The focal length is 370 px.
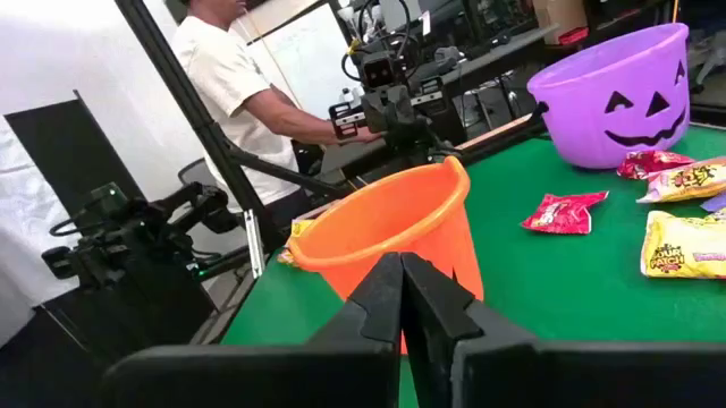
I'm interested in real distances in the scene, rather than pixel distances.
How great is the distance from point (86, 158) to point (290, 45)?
1681 mm

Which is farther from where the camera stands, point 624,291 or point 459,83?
point 459,83

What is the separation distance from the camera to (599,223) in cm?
38.8

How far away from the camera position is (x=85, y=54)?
91.56 inches

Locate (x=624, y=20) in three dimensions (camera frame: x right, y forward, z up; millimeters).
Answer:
(1460, 2093, 1056)

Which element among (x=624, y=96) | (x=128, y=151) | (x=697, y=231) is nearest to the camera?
(x=697, y=231)

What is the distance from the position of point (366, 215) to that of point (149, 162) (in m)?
2.614

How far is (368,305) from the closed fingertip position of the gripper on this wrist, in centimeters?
3.9

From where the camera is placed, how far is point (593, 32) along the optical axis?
214.7cm

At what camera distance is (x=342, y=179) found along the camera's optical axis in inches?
41.35

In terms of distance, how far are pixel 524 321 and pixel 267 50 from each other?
314.5 cm

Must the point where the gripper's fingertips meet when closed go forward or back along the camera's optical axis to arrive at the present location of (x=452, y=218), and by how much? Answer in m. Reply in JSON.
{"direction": "forward", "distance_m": 0.170}

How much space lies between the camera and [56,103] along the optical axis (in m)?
2.072

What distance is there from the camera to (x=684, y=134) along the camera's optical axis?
0.471 meters

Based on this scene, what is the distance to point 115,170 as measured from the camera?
215.5 cm

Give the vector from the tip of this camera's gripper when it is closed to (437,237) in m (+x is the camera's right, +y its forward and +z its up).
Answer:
(0.039, 0.162, -0.005)

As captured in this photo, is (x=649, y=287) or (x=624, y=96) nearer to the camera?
(x=649, y=287)

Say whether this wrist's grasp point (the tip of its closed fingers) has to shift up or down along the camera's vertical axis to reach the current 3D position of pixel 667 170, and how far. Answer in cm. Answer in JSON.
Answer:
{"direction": "up", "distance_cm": 5.4}

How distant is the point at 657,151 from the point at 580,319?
24.6 cm

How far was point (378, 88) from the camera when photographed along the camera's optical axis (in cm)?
57.5

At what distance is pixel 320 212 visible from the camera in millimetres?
864

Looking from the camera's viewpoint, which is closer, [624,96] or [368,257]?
[368,257]

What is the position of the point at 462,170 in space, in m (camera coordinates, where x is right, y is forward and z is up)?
(0.078, 0.312, 0.029)

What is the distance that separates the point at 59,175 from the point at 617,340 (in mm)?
2391

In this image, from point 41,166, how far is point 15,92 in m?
0.460

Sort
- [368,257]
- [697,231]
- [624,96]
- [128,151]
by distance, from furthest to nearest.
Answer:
[128,151] → [624,96] → [697,231] → [368,257]

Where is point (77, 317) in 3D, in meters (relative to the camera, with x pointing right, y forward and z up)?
(-1.382, 1.733, -0.534)
